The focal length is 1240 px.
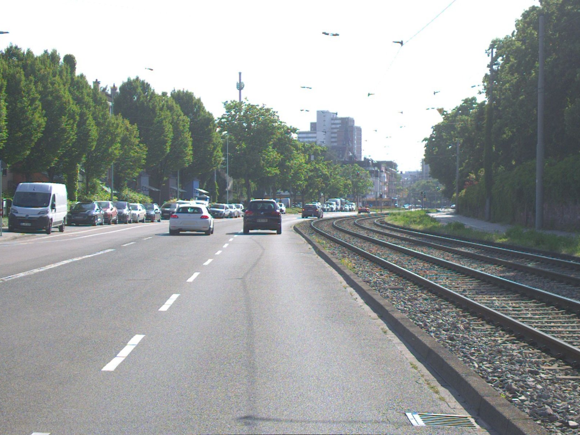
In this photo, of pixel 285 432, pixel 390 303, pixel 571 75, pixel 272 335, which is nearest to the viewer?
pixel 285 432

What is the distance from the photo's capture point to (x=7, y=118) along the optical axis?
66.4 metres

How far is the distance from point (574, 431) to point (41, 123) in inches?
2544

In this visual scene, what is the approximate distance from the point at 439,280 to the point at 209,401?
1673cm

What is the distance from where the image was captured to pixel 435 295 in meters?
20.9

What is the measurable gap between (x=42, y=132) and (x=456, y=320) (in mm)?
56587

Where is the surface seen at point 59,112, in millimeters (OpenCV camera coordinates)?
(-14551, -6573, 78497)

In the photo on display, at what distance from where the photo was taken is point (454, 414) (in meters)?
9.24

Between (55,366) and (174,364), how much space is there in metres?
1.15

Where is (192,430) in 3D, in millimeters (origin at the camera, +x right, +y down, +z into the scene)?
(-643, 1396, 8197)

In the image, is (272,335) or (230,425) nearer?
(230,425)

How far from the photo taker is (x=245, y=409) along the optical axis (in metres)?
9.13

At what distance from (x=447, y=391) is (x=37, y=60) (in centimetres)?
7221

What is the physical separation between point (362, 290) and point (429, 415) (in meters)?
12.3

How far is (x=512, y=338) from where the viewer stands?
14.4m

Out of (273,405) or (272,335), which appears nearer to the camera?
(273,405)

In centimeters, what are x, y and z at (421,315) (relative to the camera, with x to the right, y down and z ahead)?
(174, 129, 1640)

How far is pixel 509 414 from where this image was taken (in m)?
8.50

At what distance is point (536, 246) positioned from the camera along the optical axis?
1563 inches

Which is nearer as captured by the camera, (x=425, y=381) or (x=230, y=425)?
(x=230, y=425)

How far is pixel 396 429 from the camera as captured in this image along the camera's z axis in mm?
8403

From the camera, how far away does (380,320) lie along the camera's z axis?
53.5ft

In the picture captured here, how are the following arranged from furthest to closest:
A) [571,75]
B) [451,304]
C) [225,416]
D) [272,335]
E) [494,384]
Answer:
1. [571,75]
2. [451,304]
3. [272,335]
4. [494,384]
5. [225,416]
